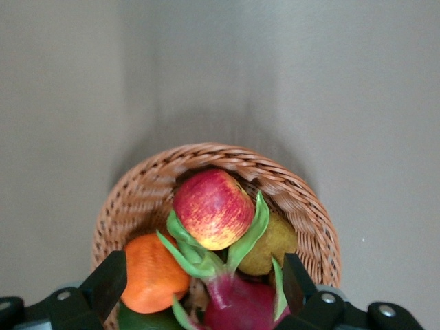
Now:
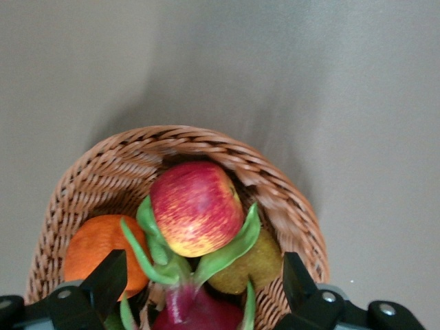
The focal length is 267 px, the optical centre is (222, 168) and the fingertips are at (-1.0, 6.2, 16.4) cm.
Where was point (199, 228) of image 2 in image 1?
[220, 221]
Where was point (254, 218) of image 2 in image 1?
[262, 204]
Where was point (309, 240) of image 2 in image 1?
[311, 210]
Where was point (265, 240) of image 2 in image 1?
[277, 221]
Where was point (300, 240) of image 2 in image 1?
[305, 212]
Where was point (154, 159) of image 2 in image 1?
[169, 180]
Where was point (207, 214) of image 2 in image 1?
[223, 209]
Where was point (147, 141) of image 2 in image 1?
[160, 165]
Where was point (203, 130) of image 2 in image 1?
[202, 145]
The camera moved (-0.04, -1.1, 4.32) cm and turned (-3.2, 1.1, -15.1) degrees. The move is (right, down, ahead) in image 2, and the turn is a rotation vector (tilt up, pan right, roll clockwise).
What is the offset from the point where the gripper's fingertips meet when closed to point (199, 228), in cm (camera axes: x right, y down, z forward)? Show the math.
In image 1: (220, 221)
Lens distortion: small
Corrected for the turn = (220, 221) rotated by (3.2, -1.1, 15.1) degrees = (203, 203)
Disparity in y = 203 - 228 = -25 px
Pixels from centre = 203 - 168 = 35 px
Depth = (focal length * move down - pixels from centre * move ahead) / disparity = (267 * (-1.1) - 35 * 4.32) / (-25) = (-293.7 - 151.2) / (-25) = -444.9 / (-25) = 17.8 cm
Right of the camera = (x - centre x) * depth / focal length = (199 - 222) * 17.8 / 267 = -1.5 cm
Down from the camera = (y - centre y) * depth / focal length = (228 - 168) * 17.8 / 267 = 4.0 cm
Offset = (right, down, depth) - fingertips = (-1.5, 4.0, 17.8) - (-1.0, 6.2, 16.4) = (-0.5, -2.2, 1.4) cm
Between the fingers? no
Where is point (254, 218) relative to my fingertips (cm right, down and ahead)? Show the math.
In image 1: (262, 204)
Lens distortion: small
Corrected for the turn = (262, 204) rotated by (3.2, -1.1, 15.1) degrees = (248, 197)
Disparity in y = 197 - 218 = -21 px
Pixels from centre = 197 - 168 = 29 px
Depth = (focal length * move down - pixels from centre * move ahead) / disparity = (267 * (-1.1) - 29 * 4.32) / (-21) = (-293.7 - 125.28) / (-21) = -418.98 / (-21) = 20.0 cm
Right of the camera = (x - centre x) * depth / focal length = (254 - 222) * 20.0 / 267 = 2.4 cm
Down from the camera = (y - centre y) * depth / focal length = (218 - 168) * 20.0 / 267 = 3.7 cm
Offset = (right, down, depth) - fingertips = (2.4, 3.7, 20.0) - (-1.0, 6.2, 16.4) = (3.4, -2.5, 3.6) cm
Between the fingers? no
